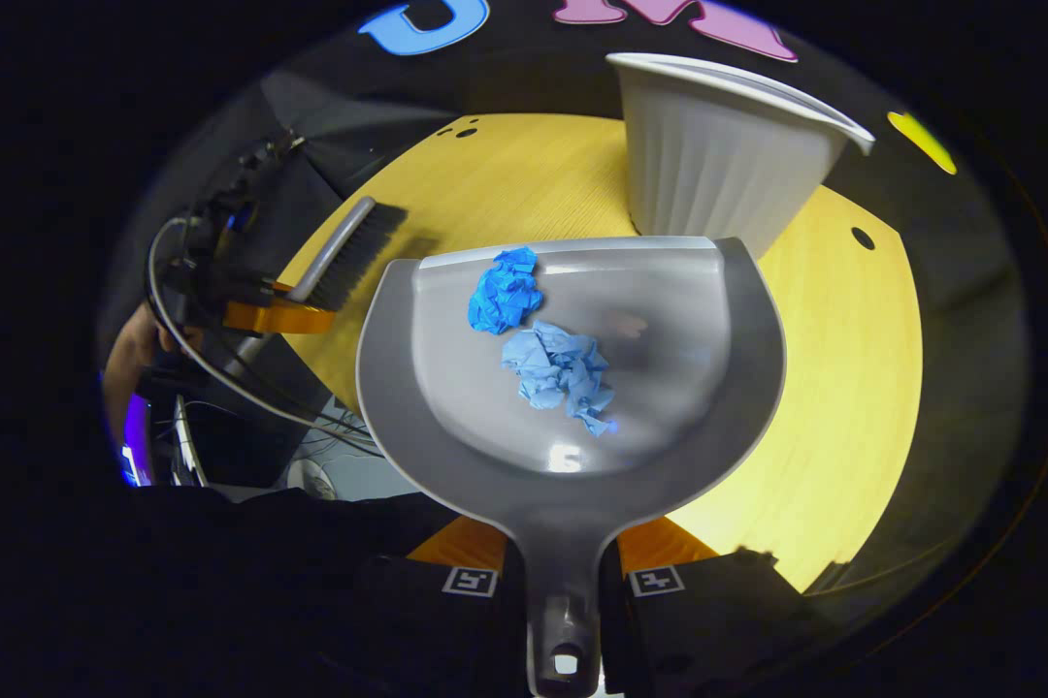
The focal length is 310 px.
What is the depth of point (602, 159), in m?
0.369
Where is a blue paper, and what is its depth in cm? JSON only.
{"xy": [557, 362], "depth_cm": 15.3}
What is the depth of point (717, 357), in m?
0.138
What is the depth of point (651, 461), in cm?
12.8
